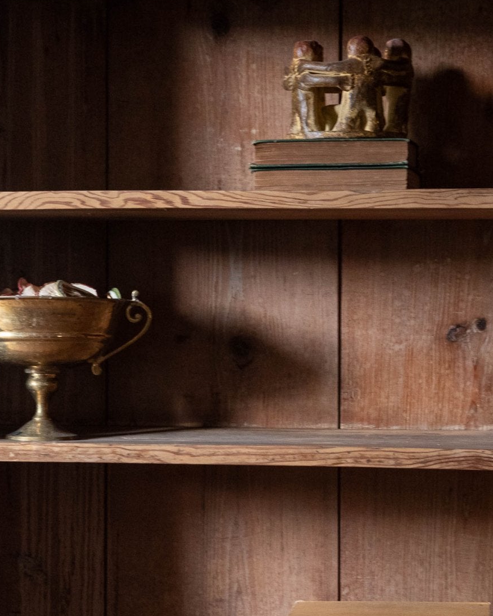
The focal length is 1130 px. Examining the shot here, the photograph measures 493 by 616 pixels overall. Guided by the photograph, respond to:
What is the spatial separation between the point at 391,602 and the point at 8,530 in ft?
2.02

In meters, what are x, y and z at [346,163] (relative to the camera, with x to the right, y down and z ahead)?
(0.13, -0.19, 1.55)

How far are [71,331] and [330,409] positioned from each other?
17.3 inches

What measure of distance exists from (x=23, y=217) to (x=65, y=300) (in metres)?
0.23

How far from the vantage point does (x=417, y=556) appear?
1740mm

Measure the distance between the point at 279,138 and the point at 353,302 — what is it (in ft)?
0.98

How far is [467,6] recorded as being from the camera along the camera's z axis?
178 centimetres

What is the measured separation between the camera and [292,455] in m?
1.48

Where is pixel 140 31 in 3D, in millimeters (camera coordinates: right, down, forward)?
(-168, -436, 1809)

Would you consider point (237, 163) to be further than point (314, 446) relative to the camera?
Yes

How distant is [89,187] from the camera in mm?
1793

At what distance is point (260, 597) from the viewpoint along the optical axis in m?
1.75

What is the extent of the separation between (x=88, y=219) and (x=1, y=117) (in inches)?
8.7

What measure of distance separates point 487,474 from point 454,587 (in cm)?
18

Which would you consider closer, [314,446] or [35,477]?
[314,446]

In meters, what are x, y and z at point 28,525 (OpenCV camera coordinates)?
(-0.35, 0.35, 1.78)

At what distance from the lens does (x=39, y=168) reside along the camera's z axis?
1799mm

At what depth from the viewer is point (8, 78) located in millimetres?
1808

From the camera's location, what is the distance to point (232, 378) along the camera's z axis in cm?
178

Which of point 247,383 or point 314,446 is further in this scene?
point 247,383

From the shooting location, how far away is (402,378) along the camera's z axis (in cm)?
176
